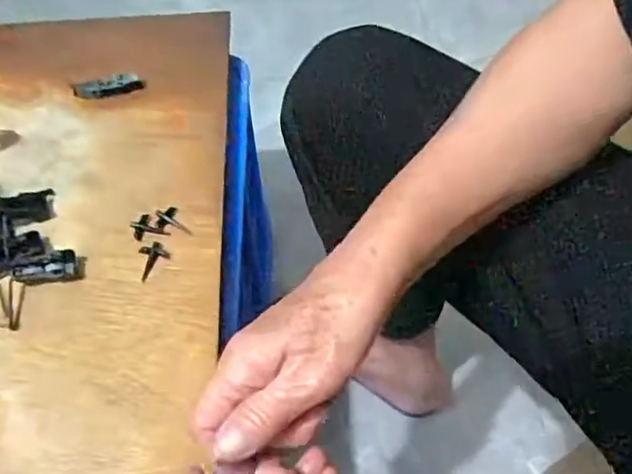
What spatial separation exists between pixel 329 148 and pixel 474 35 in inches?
45.07

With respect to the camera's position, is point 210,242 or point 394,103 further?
point 210,242

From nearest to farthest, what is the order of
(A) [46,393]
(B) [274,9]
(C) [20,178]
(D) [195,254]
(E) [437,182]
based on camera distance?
(E) [437,182] < (A) [46,393] < (D) [195,254] < (C) [20,178] < (B) [274,9]

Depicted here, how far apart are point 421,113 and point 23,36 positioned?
1.368 feet

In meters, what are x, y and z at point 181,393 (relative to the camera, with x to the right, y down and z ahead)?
(-0.090, 0.105, 0.404)

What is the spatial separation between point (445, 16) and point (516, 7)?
7.22 inches

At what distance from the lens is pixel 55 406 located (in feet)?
1.32

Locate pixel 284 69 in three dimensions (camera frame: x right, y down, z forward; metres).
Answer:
(-0.069, -0.370, 1.351)

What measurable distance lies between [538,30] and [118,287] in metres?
0.33

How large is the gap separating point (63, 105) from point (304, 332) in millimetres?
389

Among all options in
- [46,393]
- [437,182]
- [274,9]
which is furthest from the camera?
[274,9]

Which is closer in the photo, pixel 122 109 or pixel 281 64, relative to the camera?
pixel 122 109

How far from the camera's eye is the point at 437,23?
54.87 inches

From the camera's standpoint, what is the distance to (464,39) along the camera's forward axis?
1.45 metres

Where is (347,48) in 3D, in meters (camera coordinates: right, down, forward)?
(0.020, -0.123, 0.402)

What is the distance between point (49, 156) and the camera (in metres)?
0.53

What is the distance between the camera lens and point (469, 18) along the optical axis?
55.18 inches

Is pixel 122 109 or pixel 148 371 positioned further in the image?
pixel 122 109

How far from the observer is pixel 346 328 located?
0.29 m

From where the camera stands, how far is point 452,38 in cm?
143.9

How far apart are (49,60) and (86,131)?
0.330ft

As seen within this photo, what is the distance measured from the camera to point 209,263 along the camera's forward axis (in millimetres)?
462

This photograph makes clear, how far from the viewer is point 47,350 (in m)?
0.43
